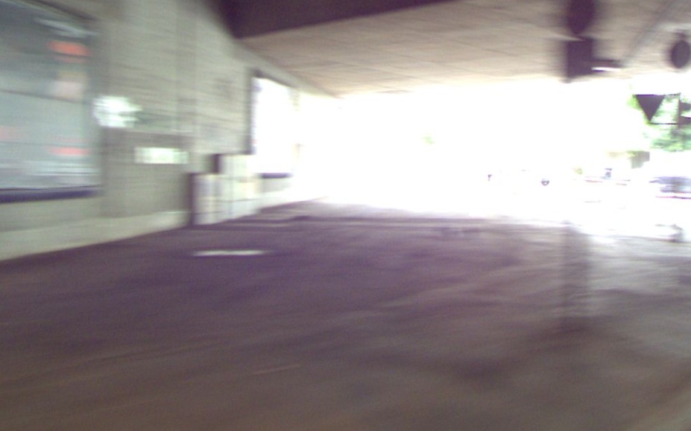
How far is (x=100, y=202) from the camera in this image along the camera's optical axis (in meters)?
12.7

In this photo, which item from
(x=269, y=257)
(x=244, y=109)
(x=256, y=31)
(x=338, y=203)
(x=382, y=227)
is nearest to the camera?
(x=269, y=257)

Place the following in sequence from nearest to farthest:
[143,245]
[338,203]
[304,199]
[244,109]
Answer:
[143,245] < [244,109] < [338,203] < [304,199]

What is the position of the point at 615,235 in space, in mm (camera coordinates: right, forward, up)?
(5386, 14409, -394)

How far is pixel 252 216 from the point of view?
17.6m

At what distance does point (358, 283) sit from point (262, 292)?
1.16 metres

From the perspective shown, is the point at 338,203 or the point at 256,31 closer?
the point at 256,31

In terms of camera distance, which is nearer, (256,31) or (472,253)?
(472,253)

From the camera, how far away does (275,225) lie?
1576cm

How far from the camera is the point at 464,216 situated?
1790cm

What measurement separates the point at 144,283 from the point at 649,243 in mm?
9464

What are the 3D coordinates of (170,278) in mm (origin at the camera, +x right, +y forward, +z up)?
(-2012, 8838, -690)

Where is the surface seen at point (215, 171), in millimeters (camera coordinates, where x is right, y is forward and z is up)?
(-2879, 16887, 958)

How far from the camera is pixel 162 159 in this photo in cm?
1489

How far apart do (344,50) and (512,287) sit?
12584 mm

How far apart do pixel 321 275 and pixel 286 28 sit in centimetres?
937

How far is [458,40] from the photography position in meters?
17.5

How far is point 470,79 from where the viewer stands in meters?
24.1

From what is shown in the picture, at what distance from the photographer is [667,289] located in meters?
8.33

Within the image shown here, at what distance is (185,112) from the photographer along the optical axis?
1595 cm

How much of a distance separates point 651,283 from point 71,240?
8586 millimetres

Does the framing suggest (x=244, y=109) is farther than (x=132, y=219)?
Yes

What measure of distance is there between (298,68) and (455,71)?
4931 mm
